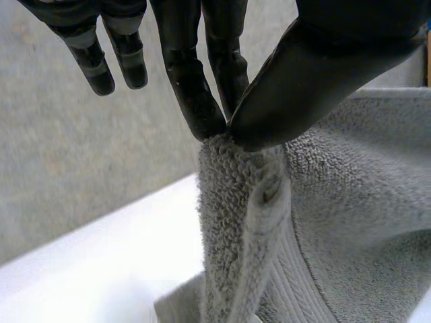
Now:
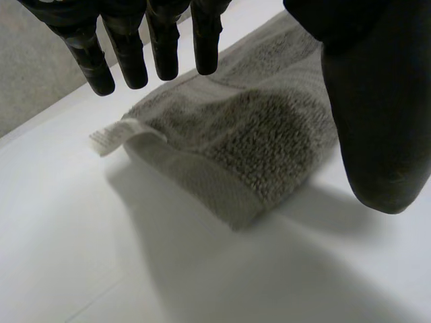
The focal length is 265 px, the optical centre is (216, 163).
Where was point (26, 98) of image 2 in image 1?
[41, 229]
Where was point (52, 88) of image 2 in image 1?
[68, 221]
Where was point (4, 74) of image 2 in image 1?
[29, 207]
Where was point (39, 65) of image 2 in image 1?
[63, 201]
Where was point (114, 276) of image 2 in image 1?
out of view
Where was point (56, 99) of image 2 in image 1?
[68, 231]
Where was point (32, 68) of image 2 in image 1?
[56, 204]
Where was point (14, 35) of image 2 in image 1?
[51, 177]
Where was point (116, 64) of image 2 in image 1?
[132, 204]
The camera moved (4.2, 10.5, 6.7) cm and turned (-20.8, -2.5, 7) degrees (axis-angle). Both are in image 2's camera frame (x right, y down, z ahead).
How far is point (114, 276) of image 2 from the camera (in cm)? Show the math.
Same point in image 1: out of view, so can't triangulate
Depth by eye ≈ 13.9 cm
